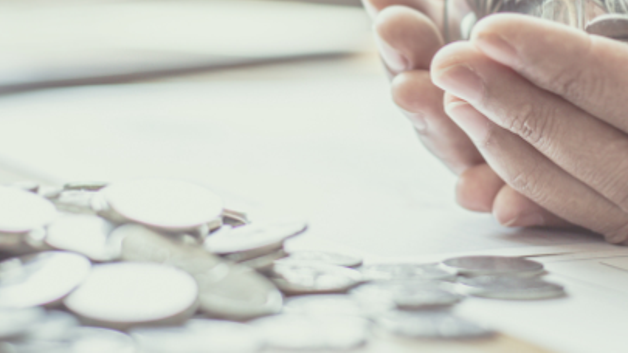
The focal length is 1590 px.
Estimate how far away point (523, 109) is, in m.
0.335
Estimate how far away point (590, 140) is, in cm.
34.3
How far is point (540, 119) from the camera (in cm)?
33.8
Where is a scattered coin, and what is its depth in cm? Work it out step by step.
Position in the image: (134, 294)
Opposite edges: (65, 301), (197, 291)
Size in the image = √((197 − 65)² + (301 − 291)²) = 132 px
True size ≈ 2.6 cm
Distance from the camera = focal length × true size ÷ size in the image = 1590 × 2.6 ÷ 132 = 31.3 cm
